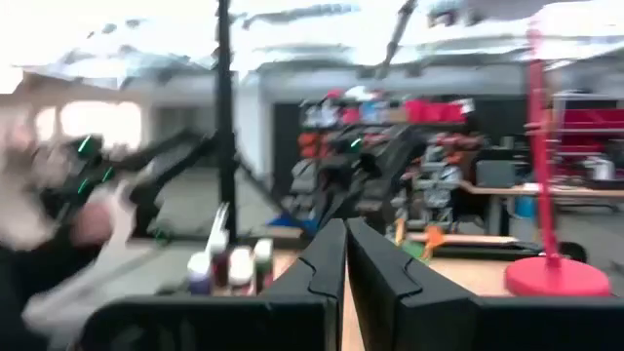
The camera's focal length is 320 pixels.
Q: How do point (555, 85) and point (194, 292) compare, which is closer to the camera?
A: Point (194, 292).
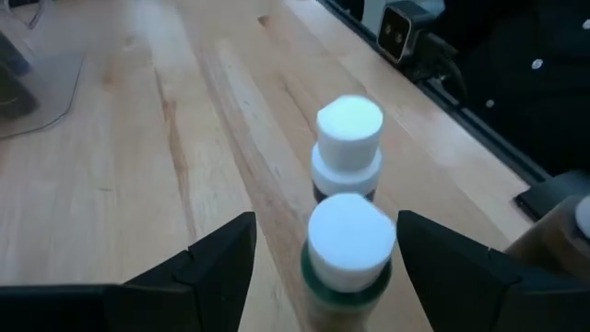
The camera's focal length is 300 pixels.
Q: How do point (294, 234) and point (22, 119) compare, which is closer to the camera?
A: Point (294, 234).
